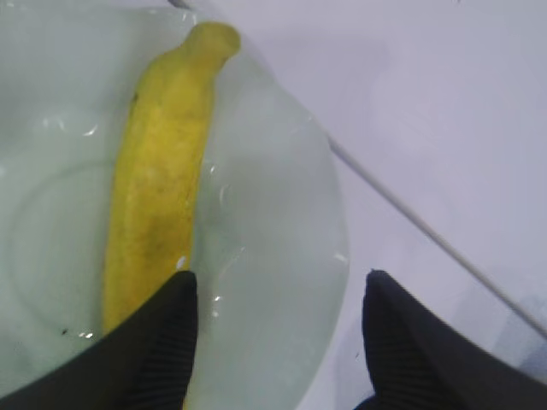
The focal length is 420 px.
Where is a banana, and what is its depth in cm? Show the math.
Pixel: (156, 174)
Edge pixels: (115, 166), (196, 185)
Size in the image = √((196 - 115)² + (185 - 166)²) = 83 px
Real size ≈ 3.7 cm
Depth = focal length · real size / size in the image = 420 · 3.7 / 83 = 18.7 cm
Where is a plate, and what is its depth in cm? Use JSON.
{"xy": [270, 264], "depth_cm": 23.6}
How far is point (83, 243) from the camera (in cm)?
20.6
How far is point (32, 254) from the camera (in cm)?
19.4
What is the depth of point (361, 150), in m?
0.295
